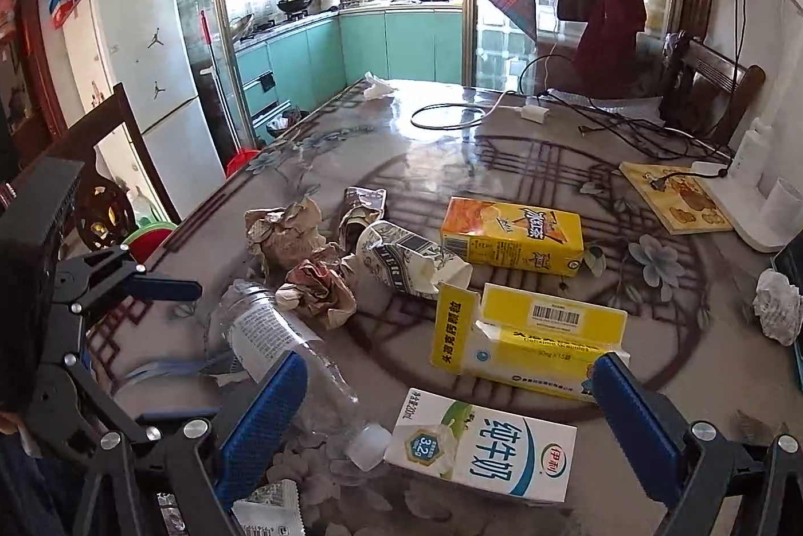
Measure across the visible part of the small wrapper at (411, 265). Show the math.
Physical size ≈ 5.2 cm
Endpoints: (400, 291), (424, 238)
Size in pixels = √((424 − 400)² + (291 − 238)²) = 58 px
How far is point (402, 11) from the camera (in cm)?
218.8
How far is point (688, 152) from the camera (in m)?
0.527
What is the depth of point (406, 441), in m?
0.188
